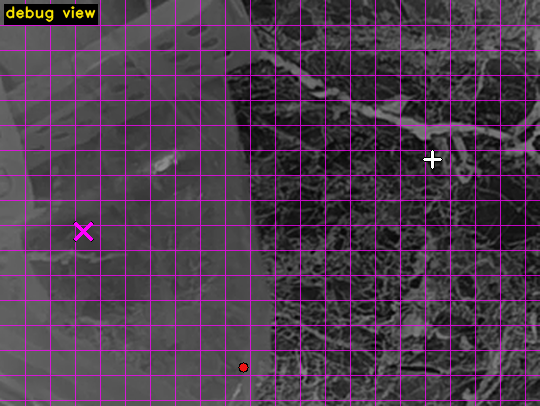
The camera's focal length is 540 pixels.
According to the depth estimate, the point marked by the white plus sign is 22.7 centimeters from the camera.
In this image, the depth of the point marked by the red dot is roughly 23.5 centimeters.
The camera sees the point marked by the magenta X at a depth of 24.5 centimeters.
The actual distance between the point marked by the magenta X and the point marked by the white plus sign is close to 16.2 centimeters.
